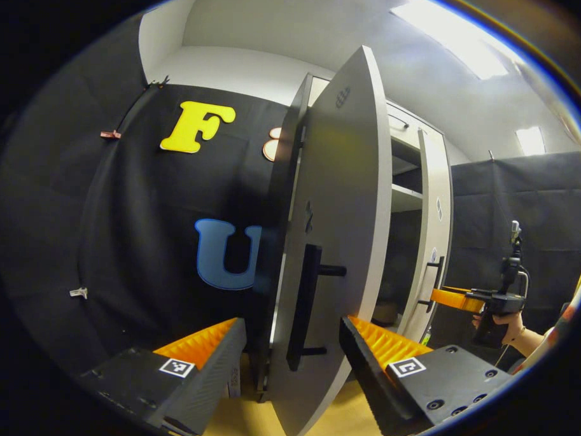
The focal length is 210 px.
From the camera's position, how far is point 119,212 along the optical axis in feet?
2.041

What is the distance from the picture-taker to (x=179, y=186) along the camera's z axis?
75.7 cm

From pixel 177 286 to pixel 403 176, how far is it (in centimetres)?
108.6

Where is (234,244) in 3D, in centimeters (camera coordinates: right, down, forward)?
(-24.5, 13.1, 85.8)

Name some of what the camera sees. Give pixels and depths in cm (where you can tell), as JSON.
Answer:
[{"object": "tall shoe cabinet", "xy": [415, 183], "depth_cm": 66.5}, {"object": "yellowish floor", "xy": [345, 419]}]

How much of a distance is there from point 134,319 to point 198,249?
0.519m

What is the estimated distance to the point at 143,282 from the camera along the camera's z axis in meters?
0.657

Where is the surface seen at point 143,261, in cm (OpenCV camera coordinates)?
(-61.2, 19.9, 66.7)

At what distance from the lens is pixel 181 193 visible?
76.0 centimetres

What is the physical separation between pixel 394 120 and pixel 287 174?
1.322 feet

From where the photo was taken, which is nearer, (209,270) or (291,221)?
(291,221)

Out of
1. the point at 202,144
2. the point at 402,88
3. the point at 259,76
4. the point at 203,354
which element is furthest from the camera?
the point at 402,88

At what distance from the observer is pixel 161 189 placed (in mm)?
719

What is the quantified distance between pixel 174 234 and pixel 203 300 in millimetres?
354

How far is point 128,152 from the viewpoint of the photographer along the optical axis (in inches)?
24.91

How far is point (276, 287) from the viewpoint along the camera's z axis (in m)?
0.391

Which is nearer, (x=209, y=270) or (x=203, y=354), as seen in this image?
(x=203, y=354)

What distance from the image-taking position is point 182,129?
0.756 m
